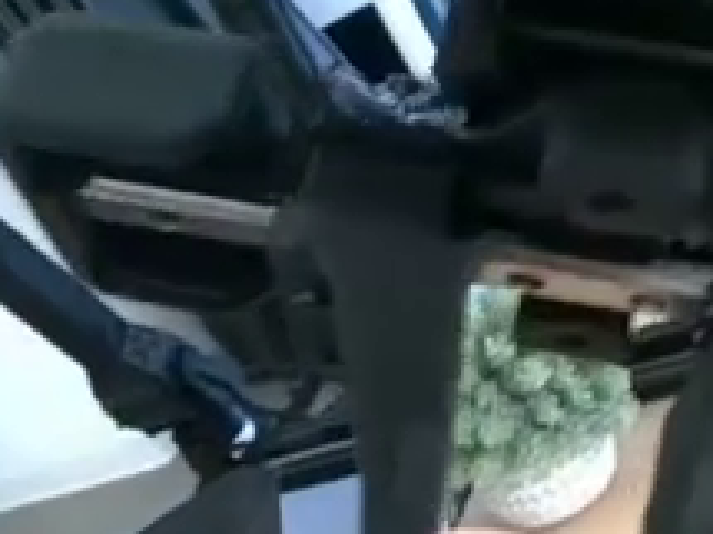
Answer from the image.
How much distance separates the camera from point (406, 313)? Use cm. 15.4 centimetres from the camera.
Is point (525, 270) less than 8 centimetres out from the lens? no
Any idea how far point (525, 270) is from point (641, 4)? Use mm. Best guess: 52 millimetres.
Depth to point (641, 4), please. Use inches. It's about 5.2 inches away.
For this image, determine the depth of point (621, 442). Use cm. I'd estimate 70.5 centimetres.
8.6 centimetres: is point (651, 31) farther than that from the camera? yes
